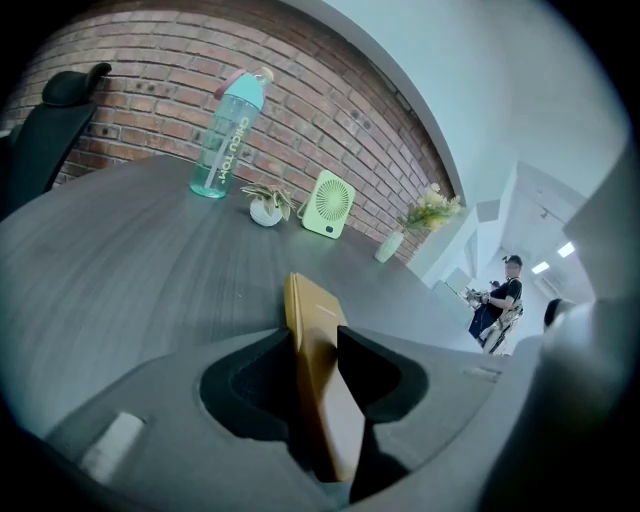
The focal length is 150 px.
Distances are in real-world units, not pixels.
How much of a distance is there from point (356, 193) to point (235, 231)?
62.3 cm

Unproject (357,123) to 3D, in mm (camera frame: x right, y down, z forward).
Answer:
(162, -529, 488)

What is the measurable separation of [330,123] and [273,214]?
490 mm

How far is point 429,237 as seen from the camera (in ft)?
3.65

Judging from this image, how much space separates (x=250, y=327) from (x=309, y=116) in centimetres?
63.8

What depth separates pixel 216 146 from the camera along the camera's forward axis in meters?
0.20

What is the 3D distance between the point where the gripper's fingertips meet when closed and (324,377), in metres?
0.04

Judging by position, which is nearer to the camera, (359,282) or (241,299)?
(241,299)

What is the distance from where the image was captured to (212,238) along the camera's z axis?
0.568 feet

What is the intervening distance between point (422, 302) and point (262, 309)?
0.49 m

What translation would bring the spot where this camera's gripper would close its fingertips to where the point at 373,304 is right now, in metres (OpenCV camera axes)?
(0.092, 0.037, 0.141)

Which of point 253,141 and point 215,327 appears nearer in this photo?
point 215,327

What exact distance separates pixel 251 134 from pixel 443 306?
40.64 inches

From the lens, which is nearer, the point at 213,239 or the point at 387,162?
the point at 213,239

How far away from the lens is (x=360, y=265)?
380 millimetres

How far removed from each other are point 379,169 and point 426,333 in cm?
69.9

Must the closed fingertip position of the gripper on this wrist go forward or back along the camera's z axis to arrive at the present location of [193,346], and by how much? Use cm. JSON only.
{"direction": "back", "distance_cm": 3.5}

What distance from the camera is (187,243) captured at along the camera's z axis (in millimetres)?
141

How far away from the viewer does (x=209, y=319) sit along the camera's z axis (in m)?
0.10

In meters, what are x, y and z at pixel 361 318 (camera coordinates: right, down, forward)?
(0.063, 0.092, 0.200)

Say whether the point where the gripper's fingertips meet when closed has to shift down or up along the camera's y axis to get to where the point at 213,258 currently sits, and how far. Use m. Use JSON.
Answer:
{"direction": "up", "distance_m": 0.048}

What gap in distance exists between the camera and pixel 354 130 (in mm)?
503

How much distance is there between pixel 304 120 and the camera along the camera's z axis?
0.43 m

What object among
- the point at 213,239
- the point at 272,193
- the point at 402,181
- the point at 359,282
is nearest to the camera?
the point at 213,239

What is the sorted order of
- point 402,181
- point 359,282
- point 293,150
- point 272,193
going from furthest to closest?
point 402,181 > point 293,150 > point 359,282 > point 272,193

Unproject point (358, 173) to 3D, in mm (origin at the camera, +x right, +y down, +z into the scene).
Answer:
(187, -366, 626)

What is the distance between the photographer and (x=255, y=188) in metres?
0.24
